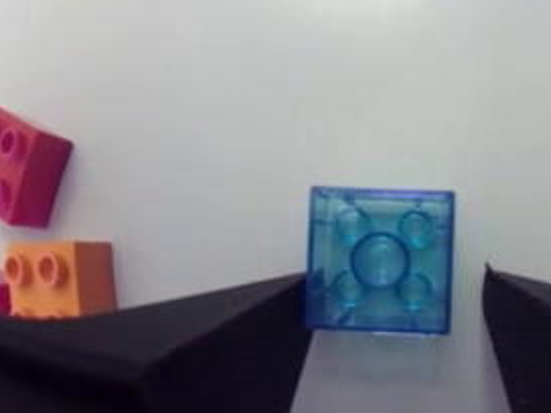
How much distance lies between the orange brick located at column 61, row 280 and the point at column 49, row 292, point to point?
0.8 cm
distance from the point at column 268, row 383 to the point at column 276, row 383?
0.5 cm
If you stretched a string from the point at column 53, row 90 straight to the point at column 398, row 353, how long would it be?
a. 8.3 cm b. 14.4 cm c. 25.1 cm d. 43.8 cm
b.
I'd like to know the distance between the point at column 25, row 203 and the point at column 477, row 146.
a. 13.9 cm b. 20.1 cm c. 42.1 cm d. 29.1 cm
a.
